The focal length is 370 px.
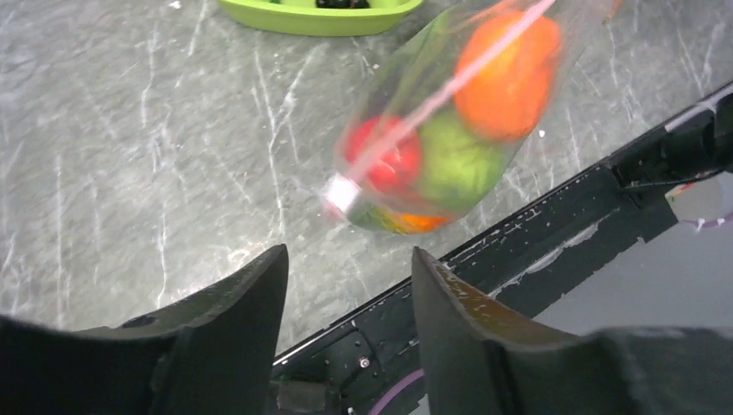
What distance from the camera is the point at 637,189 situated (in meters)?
0.509

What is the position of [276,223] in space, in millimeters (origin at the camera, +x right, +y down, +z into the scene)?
(-105, 16, 437)

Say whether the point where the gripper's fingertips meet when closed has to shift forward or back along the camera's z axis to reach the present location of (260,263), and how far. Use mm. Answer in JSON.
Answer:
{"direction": "back", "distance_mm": 30}

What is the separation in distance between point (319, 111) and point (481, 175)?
252 mm

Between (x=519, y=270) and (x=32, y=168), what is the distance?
22.78 inches

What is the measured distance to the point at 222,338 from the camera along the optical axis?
0.264ft

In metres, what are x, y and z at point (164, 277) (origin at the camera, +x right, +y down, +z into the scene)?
(-0.222, 0.074, 0.410)

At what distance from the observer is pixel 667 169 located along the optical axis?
51.6cm

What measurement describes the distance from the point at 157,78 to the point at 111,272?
0.230 metres

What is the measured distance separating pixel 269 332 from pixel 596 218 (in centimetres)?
51.3

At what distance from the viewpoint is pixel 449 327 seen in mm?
85

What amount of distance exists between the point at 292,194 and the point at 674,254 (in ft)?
1.725

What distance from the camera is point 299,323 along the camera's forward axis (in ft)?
1.396

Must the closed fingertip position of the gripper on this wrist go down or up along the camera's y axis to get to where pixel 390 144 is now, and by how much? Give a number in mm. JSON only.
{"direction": "up", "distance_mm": 63}

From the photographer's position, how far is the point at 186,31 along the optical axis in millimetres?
454

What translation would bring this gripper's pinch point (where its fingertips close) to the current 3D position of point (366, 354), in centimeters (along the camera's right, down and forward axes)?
(0.8, 14.8, 27.7)

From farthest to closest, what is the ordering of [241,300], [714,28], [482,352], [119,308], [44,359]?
1. [714,28]
2. [119,308]
3. [241,300]
4. [482,352]
5. [44,359]

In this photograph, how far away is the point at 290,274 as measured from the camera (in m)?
0.432

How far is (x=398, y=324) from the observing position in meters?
0.441

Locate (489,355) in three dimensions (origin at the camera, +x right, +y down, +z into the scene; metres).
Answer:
(0.019, 0.023, 0.058)

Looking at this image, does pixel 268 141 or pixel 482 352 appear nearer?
pixel 482 352

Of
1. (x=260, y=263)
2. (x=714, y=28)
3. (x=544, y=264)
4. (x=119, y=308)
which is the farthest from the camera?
(x=714, y=28)

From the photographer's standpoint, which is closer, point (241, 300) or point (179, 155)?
point (241, 300)

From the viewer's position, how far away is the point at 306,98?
465 mm

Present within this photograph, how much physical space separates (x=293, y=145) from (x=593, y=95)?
433 mm

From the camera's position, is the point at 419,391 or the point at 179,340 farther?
the point at 419,391

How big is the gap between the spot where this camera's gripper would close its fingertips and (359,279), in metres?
0.301
